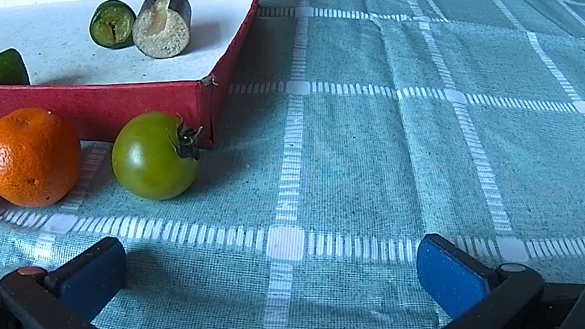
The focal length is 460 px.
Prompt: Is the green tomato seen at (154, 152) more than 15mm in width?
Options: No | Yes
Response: Yes

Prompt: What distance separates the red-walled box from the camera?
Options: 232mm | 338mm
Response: 338mm

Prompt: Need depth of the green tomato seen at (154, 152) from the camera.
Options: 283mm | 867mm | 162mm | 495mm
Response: 162mm

